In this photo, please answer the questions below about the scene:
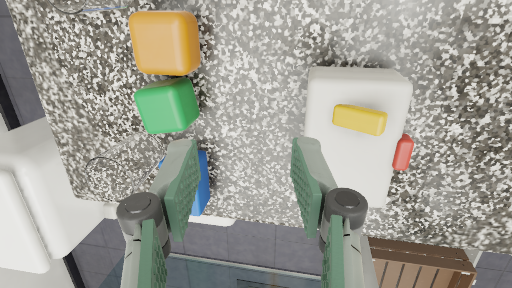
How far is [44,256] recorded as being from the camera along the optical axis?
0.788 metres

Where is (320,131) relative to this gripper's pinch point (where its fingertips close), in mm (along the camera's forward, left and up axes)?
(162, -74, 27)

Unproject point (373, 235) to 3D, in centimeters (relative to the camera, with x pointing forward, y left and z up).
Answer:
(43.6, -18.2, -14.2)

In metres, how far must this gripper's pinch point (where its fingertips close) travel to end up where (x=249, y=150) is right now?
0.275

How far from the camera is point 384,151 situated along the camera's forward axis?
29.4 cm

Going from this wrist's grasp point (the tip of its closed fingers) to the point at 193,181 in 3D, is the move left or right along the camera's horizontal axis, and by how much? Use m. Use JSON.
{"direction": "left", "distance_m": 0.025}

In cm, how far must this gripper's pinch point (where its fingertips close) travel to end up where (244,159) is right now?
28.4

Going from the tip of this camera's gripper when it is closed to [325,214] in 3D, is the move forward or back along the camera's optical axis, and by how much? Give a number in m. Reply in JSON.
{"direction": "back", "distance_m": 0.034}

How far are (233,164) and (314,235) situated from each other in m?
0.317

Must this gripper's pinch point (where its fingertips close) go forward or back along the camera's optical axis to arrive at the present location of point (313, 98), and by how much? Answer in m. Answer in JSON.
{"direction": "forward", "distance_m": 0.149}

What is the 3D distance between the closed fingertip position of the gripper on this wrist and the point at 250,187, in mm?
308

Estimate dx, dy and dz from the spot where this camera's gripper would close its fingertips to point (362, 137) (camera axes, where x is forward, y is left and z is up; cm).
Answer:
(15.7, -11.6, 2.1)

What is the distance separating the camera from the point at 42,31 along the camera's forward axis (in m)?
0.390

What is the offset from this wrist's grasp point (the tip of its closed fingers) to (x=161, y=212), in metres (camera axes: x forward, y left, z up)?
(-0.034, 0.029, -0.011)

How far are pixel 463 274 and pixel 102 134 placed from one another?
4.607ft

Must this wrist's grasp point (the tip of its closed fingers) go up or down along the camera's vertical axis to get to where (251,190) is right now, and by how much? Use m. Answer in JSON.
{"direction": "down", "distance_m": 0.059}

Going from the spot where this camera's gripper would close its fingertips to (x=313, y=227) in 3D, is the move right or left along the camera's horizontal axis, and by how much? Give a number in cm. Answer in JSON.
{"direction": "right", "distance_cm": 2.8}

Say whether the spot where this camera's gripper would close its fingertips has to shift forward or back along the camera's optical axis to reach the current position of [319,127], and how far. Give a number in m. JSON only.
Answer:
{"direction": "forward", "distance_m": 0.161}

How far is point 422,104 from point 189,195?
1.054ft

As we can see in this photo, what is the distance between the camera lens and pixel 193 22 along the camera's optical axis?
32.4 cm
